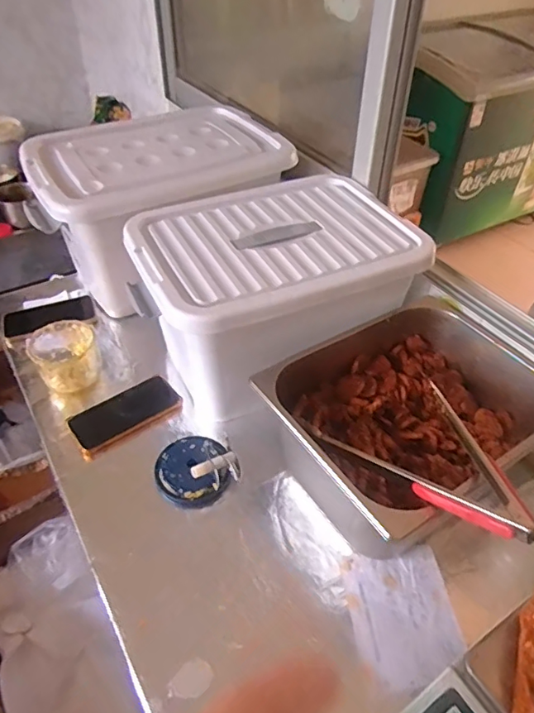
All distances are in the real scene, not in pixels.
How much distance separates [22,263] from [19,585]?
1.297 metres

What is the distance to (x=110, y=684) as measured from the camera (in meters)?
0.680

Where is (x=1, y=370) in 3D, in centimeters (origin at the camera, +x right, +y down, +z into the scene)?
(-52.8, 2.9, 103.7)

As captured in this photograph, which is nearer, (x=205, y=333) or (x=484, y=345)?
(x=205, y=333)

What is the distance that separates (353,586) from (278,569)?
0.090m

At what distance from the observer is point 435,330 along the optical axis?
0.783 metres

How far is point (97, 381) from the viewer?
0.860 meters

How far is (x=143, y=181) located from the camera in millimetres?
884

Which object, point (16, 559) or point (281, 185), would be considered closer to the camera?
point (16, 559)

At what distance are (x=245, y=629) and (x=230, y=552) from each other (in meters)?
0.092

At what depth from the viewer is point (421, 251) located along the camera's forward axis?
2.395 ft

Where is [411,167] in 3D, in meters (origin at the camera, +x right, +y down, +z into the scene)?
(0.690, -0.903, 2.496)

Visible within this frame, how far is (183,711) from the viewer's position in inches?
20.74

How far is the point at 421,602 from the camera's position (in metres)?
0.603

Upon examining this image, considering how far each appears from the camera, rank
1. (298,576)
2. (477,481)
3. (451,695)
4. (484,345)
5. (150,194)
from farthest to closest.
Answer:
(150,194) > (484,345) > (298,576) > (477,481) > (451,695)

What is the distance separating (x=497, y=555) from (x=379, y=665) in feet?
0.715

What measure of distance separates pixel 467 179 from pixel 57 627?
2633 millimetres

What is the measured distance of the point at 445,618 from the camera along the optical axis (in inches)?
23.09

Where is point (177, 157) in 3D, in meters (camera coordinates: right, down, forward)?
(-0.159, -0.352, 0.924)

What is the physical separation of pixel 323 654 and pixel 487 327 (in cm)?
47.6

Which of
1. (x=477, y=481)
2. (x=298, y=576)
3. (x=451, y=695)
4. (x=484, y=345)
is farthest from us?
(x=484, y=345)

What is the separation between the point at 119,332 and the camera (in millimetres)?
983

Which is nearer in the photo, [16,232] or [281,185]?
[281,185]
